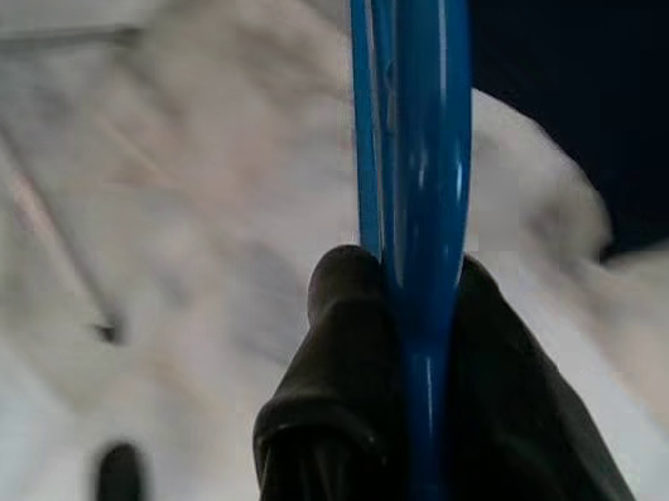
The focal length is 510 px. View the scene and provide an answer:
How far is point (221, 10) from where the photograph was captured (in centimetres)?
81.0

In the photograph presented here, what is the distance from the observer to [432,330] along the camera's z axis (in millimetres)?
64

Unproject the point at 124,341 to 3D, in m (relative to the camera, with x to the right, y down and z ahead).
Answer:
(-0.284, 0.122, 0.685)

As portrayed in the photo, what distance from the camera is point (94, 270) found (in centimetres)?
72.2

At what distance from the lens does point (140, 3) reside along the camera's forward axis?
2.671 feet

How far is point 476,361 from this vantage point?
0.062 meters

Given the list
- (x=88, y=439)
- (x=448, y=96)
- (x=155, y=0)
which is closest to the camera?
(x=448, y=96)

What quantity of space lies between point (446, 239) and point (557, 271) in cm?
68.7

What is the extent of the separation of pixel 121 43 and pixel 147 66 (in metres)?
0.061

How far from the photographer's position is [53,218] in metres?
0.742

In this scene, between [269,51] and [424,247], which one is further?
[269,51]

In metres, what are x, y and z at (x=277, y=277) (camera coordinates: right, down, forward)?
(-0.079, 0.036, 0.702)

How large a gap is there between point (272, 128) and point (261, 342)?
0.322m

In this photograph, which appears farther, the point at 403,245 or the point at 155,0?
the point at 155,0

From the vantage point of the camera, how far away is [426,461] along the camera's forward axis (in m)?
0.064

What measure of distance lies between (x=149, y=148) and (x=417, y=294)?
0.773 metres

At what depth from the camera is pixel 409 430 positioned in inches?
2.52

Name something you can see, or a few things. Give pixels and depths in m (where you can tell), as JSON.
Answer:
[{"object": "thin blue plastic hanger", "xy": [418, 141]}, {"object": "pale marble floor", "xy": [167, 182], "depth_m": 0.751}]
